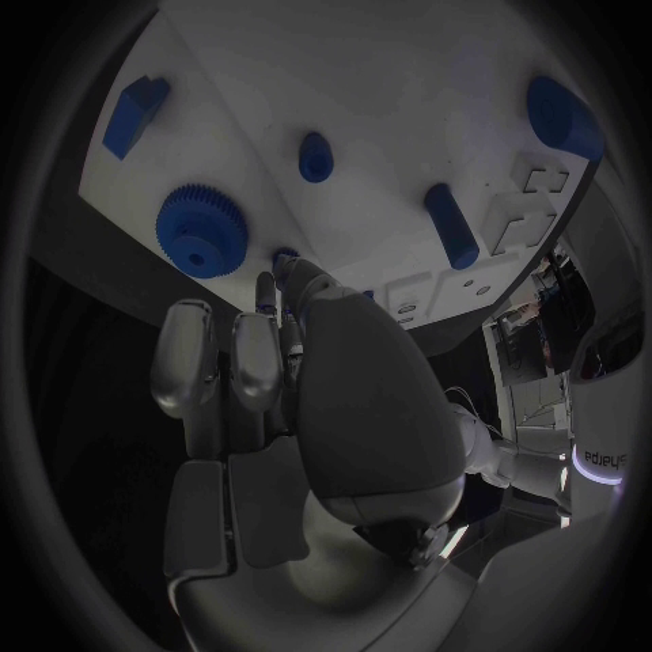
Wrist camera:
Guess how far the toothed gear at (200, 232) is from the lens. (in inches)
3.3
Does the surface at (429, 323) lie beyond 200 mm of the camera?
Yes.
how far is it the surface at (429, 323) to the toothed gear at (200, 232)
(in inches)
14.6
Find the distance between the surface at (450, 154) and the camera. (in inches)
2.4
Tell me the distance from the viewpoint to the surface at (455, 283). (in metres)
0.180
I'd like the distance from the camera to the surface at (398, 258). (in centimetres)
15.3
